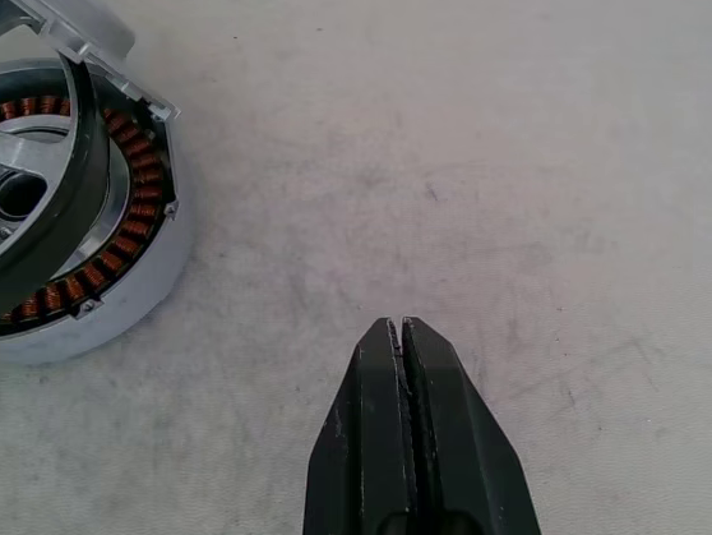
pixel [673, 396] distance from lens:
15.7 centimetres
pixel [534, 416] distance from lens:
15.1 centimetres
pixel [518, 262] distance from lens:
17.2 centimetres
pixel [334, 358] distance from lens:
15.1 centimetres
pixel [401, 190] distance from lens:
17.8 centimetres
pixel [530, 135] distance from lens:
19.3 centimetres
